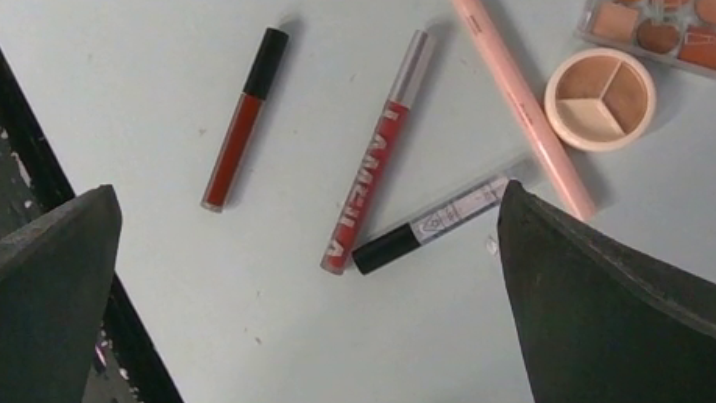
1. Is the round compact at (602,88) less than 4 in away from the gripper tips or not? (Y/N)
N
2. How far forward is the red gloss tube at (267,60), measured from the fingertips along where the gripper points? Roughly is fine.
Roughly 7 in ahead of the tips.
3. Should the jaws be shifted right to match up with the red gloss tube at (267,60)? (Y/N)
N
